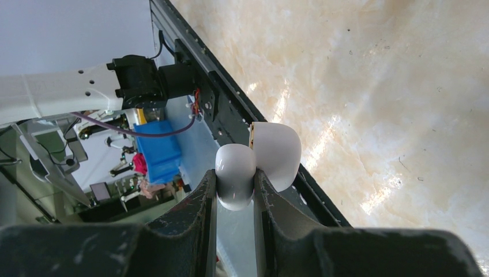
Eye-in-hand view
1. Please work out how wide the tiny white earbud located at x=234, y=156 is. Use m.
0.019 metres
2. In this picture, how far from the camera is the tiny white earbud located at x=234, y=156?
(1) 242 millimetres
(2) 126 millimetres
(2)
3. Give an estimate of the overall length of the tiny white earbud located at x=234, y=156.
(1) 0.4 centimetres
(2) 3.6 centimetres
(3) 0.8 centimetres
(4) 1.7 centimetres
(2)
